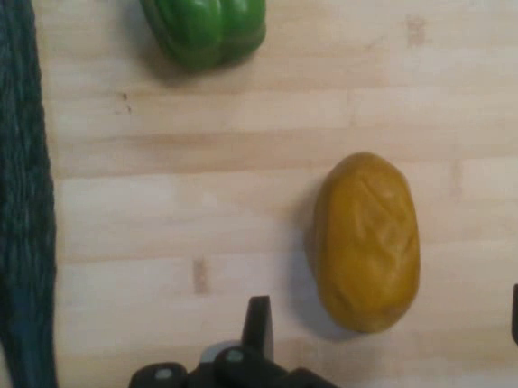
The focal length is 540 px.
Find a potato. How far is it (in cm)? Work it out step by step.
Position in the image: (368, 239)
Edge pixels: (365, 152), (365, 332)
Apparent size = 332 - 152 = 180 px
Real size ~ 9.1 cm
Distance from the camera = focal length * real size / apparent size = 540 * 9.1 / 180 = 27.3 cm
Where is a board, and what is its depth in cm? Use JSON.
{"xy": [180, 180], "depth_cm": 31.3}
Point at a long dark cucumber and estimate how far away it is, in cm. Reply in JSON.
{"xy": [23, 226], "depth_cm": 28.5}
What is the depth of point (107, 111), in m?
0.318
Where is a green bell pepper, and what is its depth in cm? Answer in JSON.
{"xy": [205, 29], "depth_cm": 28.3}
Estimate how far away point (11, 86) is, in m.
0.295
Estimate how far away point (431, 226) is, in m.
0.318
